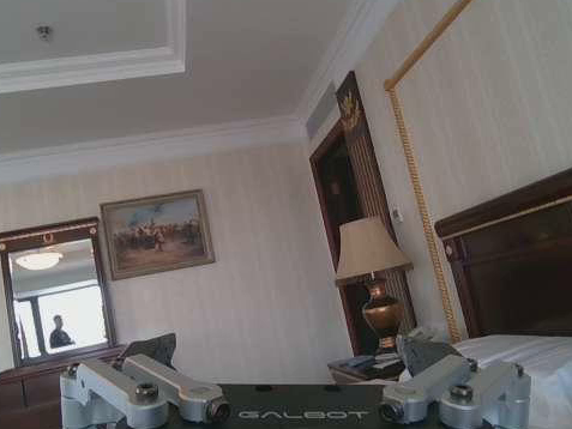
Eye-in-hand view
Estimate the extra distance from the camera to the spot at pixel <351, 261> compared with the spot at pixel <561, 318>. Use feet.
3.0
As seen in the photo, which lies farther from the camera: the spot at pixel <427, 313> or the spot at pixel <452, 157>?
spot at pixel <427, 313>
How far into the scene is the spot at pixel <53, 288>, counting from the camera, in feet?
11.1
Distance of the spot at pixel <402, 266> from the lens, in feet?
8.1
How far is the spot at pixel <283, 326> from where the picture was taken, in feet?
12.2
